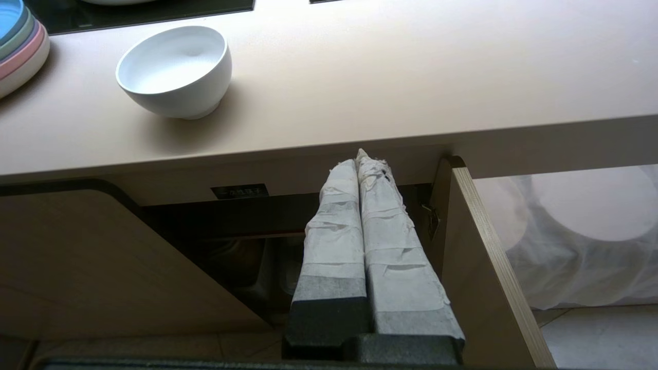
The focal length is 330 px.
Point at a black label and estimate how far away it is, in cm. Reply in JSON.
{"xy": [240, 191], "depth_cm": 41.6}
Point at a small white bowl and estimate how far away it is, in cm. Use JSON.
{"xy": [175, 72], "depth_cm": 38.8}
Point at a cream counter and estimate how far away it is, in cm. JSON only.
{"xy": [412, 67], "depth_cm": 38.3}
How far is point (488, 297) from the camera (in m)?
0.31
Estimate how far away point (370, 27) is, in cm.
42.9
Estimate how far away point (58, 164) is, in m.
0.34
